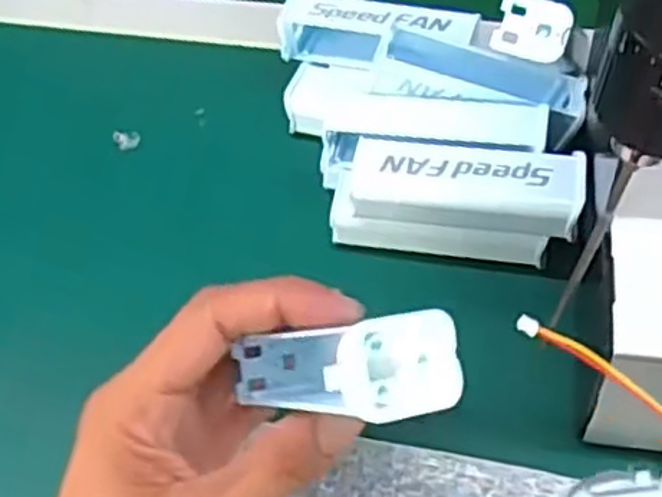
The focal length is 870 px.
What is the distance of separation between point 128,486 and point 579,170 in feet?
0.721

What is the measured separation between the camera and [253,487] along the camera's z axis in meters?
0.276

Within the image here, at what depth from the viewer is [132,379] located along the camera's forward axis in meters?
0.282

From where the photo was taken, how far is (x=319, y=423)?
293 mm

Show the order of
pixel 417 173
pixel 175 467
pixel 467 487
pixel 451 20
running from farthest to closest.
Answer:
pixel 451 20 → pixel 417 173 → pixel 467 487 → pixel 175 467

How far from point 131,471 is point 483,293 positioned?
207mm

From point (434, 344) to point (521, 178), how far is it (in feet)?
0.459

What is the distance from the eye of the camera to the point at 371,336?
0.245m

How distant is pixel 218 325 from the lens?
28.5cm

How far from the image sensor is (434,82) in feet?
1.338

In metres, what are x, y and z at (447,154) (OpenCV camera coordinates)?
(0.051, -0.041, 0.381)

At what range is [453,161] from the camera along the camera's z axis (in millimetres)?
379

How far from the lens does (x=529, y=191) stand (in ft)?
1.205

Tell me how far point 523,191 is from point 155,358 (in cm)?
17.3

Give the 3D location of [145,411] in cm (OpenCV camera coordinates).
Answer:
(-5.9, 5.2, 28.0)

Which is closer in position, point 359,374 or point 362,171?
point 359,374

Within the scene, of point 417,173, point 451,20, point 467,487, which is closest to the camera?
point 467,487

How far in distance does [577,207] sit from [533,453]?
0.107 meters

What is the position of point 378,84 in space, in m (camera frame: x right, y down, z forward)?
(0.023, -0.079, 0.414)

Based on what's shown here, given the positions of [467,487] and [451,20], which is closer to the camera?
[467,487]

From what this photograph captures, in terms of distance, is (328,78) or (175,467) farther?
(328,78)

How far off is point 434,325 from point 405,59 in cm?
19.2

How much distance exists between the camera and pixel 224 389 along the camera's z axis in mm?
331
